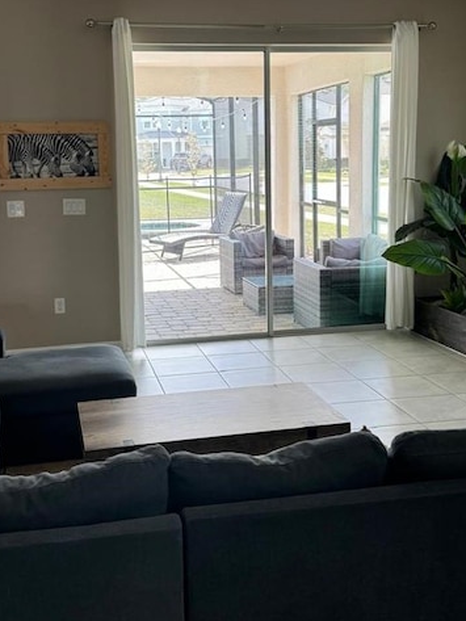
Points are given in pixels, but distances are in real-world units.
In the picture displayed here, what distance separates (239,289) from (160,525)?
4.85 metres

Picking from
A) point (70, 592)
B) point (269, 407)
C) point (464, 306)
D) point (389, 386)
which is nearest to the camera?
point (70, 592)

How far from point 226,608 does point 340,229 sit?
4990 millimetres

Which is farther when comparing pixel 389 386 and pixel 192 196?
pixel 192 196

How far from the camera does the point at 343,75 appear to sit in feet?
20.9

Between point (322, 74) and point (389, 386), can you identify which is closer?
point (389, 386)

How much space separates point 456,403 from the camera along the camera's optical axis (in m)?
4.84

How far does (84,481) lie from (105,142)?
4381mm

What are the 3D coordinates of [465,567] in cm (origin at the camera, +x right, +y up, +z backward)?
(59, -65, -207)

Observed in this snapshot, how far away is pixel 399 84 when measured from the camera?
6247mm

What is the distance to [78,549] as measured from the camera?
182 centimetres

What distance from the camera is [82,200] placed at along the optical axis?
19.6 feet

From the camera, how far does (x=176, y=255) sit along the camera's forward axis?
6375mm

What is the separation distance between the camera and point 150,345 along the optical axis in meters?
6.31

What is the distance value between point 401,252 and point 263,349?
1.30 m

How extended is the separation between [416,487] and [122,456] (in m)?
0.75

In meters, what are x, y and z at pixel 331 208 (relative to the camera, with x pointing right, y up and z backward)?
(0.82, 0.86, -6.59)

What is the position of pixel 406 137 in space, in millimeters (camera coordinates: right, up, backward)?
(1395, 1397, -6325)

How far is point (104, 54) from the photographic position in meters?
5.81

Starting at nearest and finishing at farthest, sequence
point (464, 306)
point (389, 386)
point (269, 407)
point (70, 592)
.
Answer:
point (70, 592), point (269, 407), point (389, 386), point (464, 306)

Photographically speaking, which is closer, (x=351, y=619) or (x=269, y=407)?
(x=351, y=619)

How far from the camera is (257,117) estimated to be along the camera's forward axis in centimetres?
627

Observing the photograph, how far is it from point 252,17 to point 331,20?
640mm
